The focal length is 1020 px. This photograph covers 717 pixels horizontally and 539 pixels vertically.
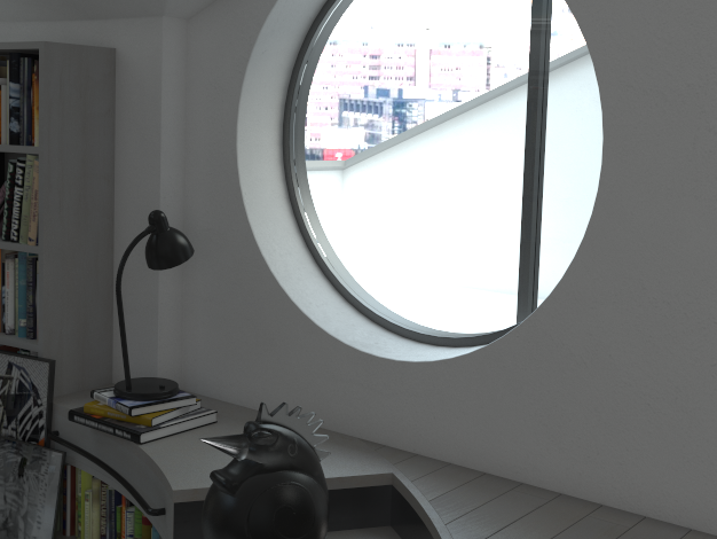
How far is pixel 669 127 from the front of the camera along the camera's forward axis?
9.21ft

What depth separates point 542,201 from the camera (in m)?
37.5

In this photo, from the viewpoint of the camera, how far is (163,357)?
4.02 meters

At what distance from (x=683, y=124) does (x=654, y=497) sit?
1055 millimetres

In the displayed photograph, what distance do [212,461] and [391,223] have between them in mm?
20709

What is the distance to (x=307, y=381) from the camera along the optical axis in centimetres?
370

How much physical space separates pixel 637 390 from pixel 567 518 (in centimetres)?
41

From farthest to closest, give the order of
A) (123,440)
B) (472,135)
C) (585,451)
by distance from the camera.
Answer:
1. (472,135)
2. (123,440)
3. (585,451)

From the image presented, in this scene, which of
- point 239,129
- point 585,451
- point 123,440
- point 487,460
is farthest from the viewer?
point 239,129

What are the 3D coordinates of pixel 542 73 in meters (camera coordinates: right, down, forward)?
(3.71, -3.94, 20.40)

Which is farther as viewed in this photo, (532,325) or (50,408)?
(50,408)

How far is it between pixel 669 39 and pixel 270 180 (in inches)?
67.0

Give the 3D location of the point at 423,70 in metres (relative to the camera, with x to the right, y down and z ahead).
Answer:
(2.17, -6.66, 33.78)

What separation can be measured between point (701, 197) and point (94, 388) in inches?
97.9

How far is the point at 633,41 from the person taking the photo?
9.32 feet

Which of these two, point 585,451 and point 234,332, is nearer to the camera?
point 585,451

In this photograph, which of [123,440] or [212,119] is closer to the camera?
[123,440]

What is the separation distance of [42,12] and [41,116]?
0.61 meters

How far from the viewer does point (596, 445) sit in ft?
9.96

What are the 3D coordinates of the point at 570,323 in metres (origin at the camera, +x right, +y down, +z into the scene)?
(0.63, 0.16, 3.05)

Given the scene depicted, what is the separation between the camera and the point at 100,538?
12.3ft

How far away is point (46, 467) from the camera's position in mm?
3801

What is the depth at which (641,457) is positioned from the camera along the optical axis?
2.95 meters
